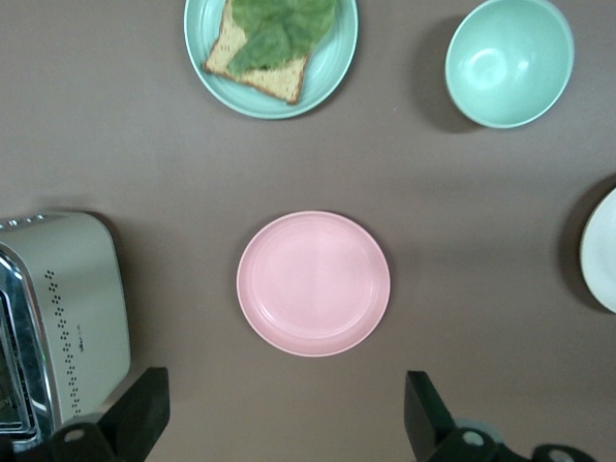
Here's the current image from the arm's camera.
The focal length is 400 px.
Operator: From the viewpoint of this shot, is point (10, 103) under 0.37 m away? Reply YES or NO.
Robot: NO
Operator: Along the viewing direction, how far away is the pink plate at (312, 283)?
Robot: 0.54 m
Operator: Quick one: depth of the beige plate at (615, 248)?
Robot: 0.49 m
